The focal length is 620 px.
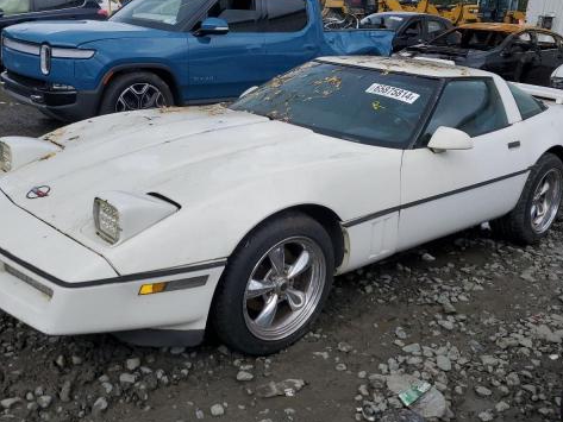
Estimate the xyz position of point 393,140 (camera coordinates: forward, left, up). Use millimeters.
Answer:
(3434, -625, 392)

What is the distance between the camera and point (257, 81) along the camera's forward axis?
23.6ft

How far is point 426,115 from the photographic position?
11.7ft

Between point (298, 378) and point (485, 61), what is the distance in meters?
8.02

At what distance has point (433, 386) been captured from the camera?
2801 millimetres

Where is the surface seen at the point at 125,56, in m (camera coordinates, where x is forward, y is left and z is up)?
(6.10, 1.55, 1.54)

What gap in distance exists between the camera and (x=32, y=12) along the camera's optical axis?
33.4ft

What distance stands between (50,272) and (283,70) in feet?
18.0

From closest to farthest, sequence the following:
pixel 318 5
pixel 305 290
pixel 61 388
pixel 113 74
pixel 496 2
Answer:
1. pixel 61 388
2. pixel 305 290
3. pixel 113 74
4. pixel 318 5
5. pixel 496 2

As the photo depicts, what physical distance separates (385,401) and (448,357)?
53 cm

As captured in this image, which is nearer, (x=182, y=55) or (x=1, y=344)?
(x=1, y=344)

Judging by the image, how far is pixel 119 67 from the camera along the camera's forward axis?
6.10 m

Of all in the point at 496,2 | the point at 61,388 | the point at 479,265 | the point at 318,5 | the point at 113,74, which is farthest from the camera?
the point at 496,2

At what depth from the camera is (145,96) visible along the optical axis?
638cm

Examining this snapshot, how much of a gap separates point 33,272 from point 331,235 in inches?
55.6

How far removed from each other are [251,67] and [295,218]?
453 cm

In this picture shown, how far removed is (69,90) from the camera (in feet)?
19.7

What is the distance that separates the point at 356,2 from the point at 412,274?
22515 millimetres

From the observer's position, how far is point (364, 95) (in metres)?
3.76

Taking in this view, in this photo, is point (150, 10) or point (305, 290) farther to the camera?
point (150, 10)

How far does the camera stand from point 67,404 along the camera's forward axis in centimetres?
253

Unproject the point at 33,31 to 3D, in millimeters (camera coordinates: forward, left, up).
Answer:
(6296, 2535, 1841)

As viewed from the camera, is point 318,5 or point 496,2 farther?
point 496,2
